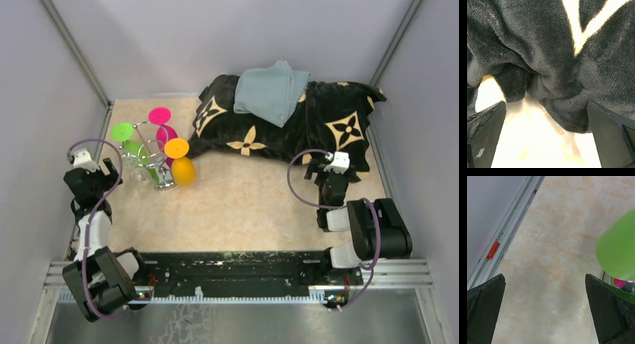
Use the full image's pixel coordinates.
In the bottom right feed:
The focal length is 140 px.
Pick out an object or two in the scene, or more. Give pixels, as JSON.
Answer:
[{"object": "green glass", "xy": [629, 246]}]

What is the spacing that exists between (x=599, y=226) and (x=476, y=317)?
29.9 cm

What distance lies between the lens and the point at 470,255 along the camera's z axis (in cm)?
27.6

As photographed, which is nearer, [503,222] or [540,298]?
[540,298]

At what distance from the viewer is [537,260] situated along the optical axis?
0.911ft

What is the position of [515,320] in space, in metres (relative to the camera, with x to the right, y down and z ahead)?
(-0.064, 0.109, 0.239)

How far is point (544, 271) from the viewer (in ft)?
0.891

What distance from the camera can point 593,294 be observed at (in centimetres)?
12.6

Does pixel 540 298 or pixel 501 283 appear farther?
pixel 540 298

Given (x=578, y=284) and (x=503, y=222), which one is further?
(x=503, y=222)

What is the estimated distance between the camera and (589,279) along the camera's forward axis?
0.135 metres

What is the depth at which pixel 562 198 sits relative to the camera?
13.06 inches

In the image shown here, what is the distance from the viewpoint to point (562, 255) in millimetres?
285

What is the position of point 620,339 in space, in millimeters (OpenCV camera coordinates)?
(41, 47, 82)

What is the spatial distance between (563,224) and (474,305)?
0.261 m

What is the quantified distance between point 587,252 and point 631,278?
119 millimetres

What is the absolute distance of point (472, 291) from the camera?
95 millimetres

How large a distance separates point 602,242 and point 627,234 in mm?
44
